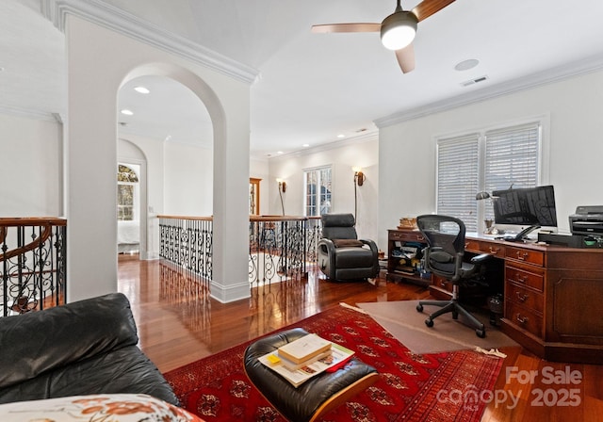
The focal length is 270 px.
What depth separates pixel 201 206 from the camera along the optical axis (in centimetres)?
723

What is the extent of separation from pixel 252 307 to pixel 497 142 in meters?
4.04

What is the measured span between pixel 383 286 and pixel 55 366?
12.1 feet

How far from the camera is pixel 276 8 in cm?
233

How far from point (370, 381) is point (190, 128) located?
5.88 m

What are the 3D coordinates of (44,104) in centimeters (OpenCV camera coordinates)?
(-425, -177, 446)

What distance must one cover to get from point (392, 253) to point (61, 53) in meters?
5.03

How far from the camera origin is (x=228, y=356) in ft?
6.88

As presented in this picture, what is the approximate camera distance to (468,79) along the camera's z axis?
142 inches

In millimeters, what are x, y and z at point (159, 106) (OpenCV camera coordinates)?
(-2413, -1771, 4582)

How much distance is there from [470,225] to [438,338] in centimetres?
234

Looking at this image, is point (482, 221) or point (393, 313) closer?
point (393, 313)

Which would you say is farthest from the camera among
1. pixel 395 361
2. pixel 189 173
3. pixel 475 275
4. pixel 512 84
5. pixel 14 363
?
pixel 189 173

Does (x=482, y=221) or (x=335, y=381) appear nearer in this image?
(x=335, y=381)

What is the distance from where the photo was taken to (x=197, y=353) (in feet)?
7.04

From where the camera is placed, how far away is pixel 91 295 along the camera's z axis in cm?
232

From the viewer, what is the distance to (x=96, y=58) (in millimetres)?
2338

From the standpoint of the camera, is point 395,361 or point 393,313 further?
point 393,313

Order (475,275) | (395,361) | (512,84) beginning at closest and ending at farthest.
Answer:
(395,361) < (475,275) < (512,84)

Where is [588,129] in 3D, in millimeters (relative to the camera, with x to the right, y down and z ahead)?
(3292, -935, 3090)

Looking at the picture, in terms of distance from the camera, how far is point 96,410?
58 centimetres

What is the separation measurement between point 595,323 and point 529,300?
0.42 meters

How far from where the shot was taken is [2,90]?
398 cm
